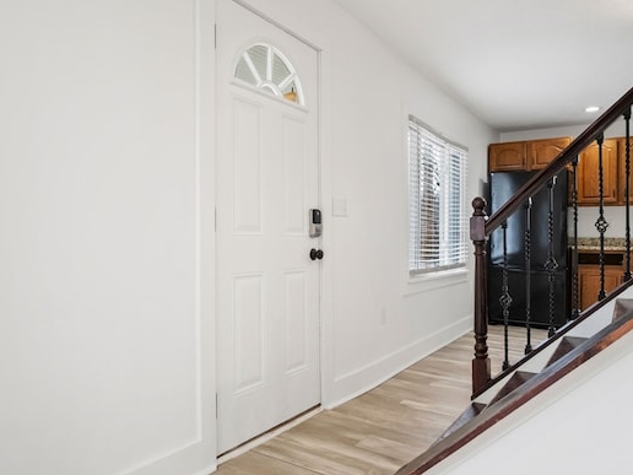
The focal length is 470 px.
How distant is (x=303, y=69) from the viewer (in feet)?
9.35

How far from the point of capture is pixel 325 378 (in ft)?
9.74

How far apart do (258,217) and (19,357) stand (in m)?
1.25

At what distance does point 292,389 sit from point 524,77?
11.5 feet

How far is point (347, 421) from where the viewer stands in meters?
2.74

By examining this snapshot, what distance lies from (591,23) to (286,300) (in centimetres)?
284

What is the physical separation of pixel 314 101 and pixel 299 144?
1.07ft

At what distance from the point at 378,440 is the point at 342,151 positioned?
1789mm

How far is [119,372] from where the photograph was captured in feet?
6.04

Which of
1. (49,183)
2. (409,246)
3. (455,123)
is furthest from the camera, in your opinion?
(455,123)

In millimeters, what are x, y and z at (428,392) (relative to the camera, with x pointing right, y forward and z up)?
(778, 3241, -1070)

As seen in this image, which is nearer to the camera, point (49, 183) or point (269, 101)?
point (49, 183)

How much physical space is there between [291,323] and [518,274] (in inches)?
146

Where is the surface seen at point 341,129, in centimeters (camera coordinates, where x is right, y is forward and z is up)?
(17, 316, 72)

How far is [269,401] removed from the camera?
2.58 m

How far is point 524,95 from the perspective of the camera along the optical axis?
15.9 feet

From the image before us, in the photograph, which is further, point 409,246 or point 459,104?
point 459,104

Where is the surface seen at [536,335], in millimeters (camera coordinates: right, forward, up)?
(2388, 5017, -1064)

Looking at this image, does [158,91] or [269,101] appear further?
[269,101]

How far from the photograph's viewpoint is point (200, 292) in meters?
2.14

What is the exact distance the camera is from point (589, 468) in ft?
2.49

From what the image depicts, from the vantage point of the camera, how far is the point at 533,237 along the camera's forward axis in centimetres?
538

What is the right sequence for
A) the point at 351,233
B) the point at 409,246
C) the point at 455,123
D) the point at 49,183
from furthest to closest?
the point at 455,123 → the point at 409,246 → the point at 351,233 → the point at 49,183
